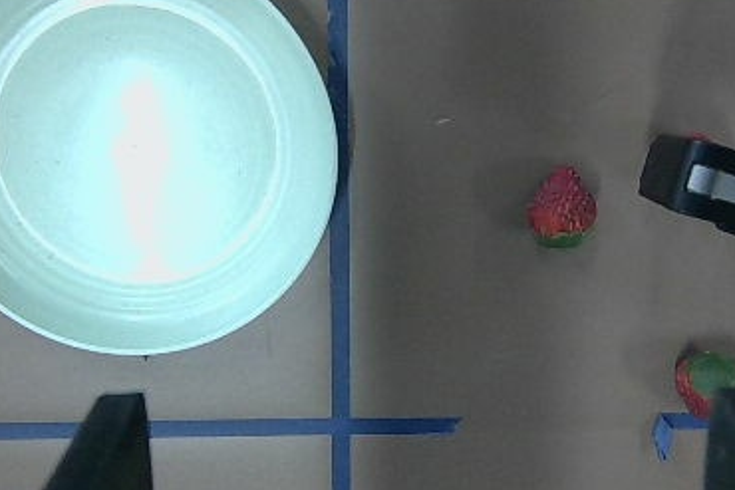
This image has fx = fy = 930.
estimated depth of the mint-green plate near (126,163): 45.0 cm
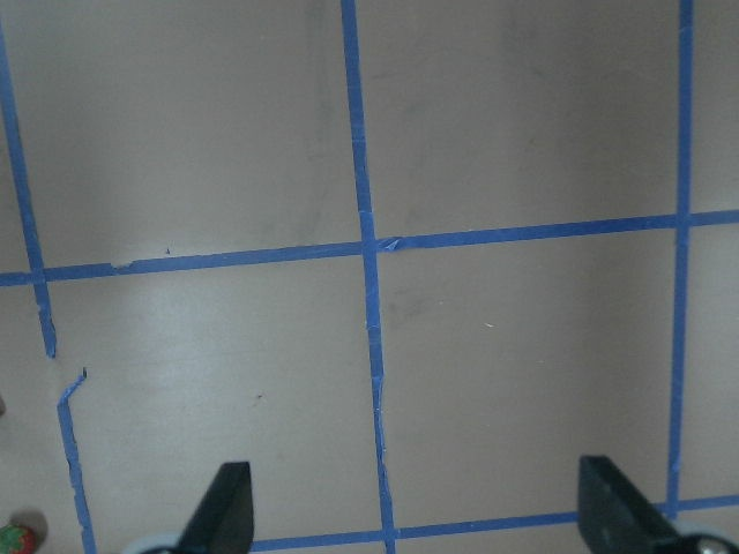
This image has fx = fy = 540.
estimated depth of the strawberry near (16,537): 41.0 cm
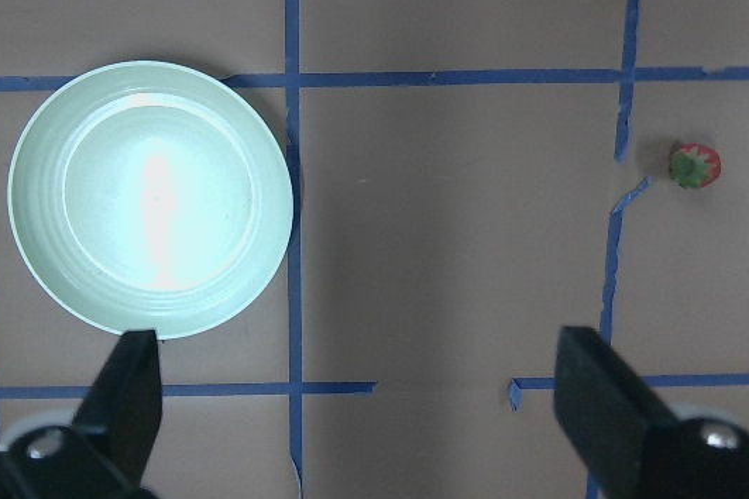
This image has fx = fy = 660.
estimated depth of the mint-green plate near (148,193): 47.6 cm
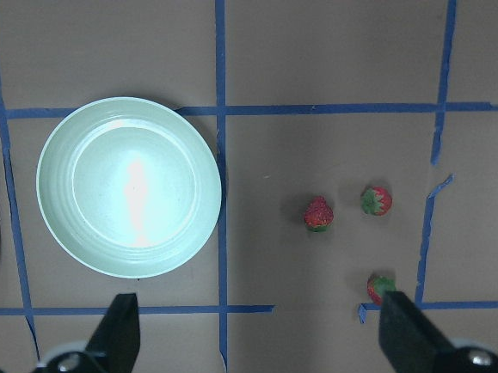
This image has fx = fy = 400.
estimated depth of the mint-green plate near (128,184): 44.8 cm
